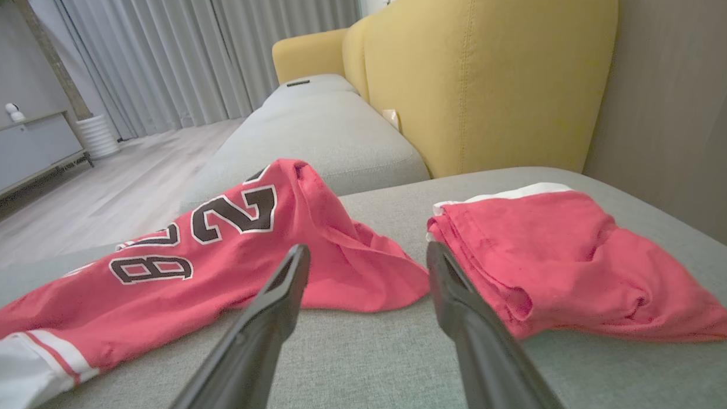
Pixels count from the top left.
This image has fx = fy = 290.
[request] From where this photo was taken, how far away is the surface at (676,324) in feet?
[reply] 0.5 feet
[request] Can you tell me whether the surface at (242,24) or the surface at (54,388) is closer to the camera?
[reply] The surface at (54,388)
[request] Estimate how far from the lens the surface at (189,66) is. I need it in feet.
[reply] 10.7 feet
